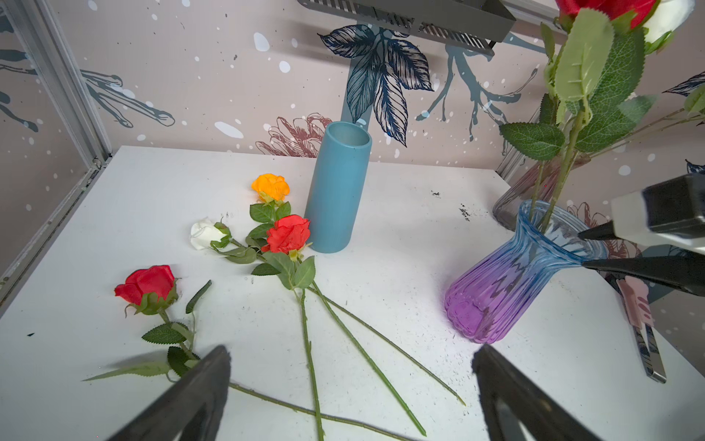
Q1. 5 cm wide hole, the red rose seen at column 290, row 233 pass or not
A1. no

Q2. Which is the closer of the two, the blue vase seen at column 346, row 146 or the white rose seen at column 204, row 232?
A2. The blue vase.

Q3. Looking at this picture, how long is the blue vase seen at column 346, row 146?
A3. It's 21.9 cm long.

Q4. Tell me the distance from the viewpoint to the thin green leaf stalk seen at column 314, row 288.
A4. The camera is 42.1 cm from the thin green leaf stalk seen at column 314, row 288.

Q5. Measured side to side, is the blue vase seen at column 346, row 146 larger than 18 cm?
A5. no

